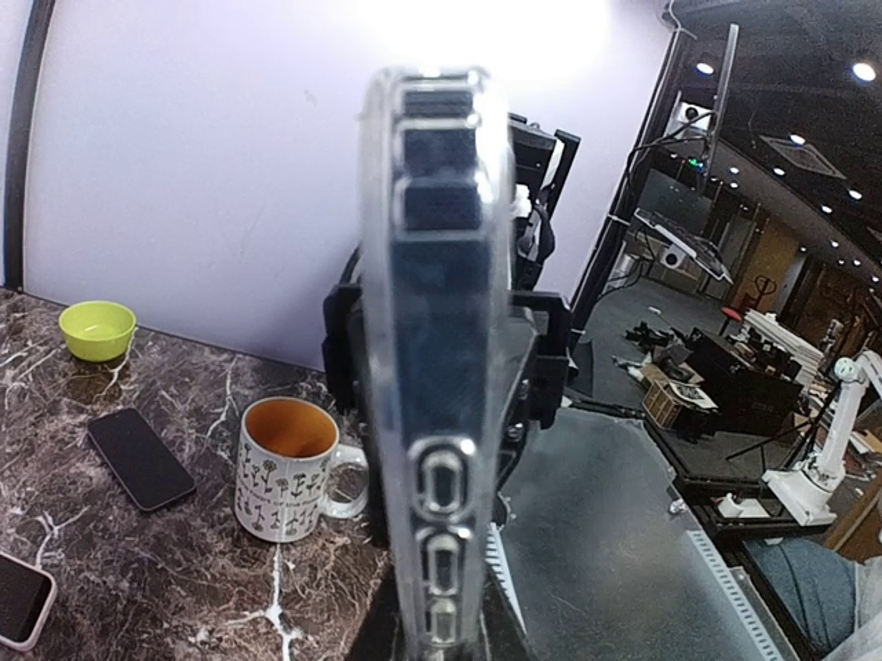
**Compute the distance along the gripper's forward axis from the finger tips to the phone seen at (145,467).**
259 millimeters

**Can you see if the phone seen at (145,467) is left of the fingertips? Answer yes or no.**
yes

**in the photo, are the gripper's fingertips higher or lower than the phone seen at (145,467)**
lower

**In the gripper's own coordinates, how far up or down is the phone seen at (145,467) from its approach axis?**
down: 209 millimeters

